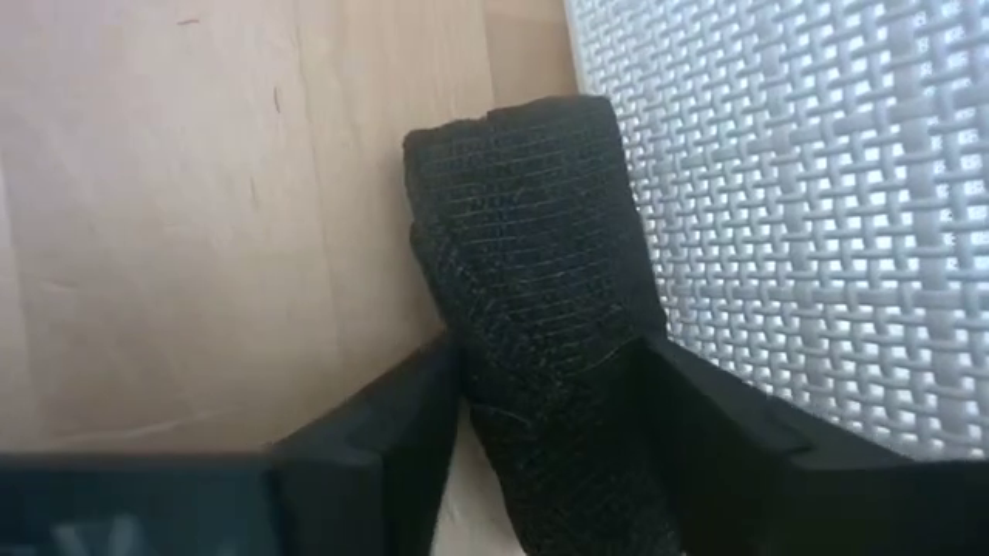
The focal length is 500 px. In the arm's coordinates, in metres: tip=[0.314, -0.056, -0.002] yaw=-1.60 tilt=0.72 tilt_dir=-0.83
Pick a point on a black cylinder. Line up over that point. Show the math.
Black cylinder: at (526, 294)
Going straight down, the gripper lands at: (545, 363)
Gap right in the image ~ -0.013 m
Gap up in the image ~ 0.014 m
Image right, in the arm's axes = (cos(yaw), sin(yaw)) = (cos(-1.60), sin(-1.60)) = (-0.029, -1.000)
Image up, in the arm's axes = (-sin(yaw), cos(yaw)) = (1.000, -0.029)
Move = gap right * image right + gap up * image up = -0.013 * (-0.029, -1.000) + 0.014 * (1.000, -0.029) = (0.014, 0.013) m
Goal = tip + move = (0.314, -0.056) + (0.014, 0.013) = (0.328, -0.043) m
Length of the move = sqrt(0.014**2 + 0.013**2) = 0.019 m
Lined up already (within 0.02 m)? 0.019 < 0.02, so yes
